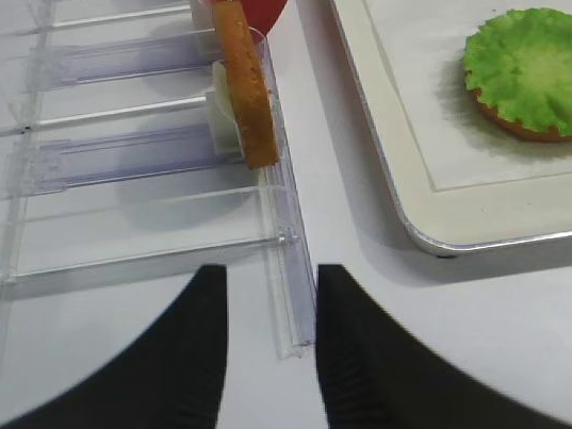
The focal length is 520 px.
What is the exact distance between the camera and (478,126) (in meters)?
0.397

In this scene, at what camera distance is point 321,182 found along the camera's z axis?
0.380 metres

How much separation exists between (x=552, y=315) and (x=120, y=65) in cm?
37.8

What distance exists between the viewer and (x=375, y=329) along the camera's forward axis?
0.089m

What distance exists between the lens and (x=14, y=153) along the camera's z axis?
1.311 ft

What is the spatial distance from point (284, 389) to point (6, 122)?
12.03 inches

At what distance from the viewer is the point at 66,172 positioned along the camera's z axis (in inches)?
15.39

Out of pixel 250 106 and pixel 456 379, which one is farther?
pixel 250 106

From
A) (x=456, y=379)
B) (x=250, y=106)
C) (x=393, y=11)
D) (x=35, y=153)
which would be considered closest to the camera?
(x=456, y=379)

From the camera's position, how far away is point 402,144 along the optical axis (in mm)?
380

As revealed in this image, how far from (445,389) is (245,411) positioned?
24.8 centimetres

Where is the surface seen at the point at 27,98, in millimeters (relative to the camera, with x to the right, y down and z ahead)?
(-217, -97, 428)

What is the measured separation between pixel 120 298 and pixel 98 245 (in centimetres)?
4.4

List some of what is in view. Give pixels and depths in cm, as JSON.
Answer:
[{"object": "lettuce", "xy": [537, 66], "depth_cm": 39.3}]

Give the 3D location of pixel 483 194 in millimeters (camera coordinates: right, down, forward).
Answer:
(134, -14, 362)

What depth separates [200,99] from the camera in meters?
0.423

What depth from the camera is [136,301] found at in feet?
1.100

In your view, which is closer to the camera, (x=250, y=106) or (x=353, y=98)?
(x=250, y=106)
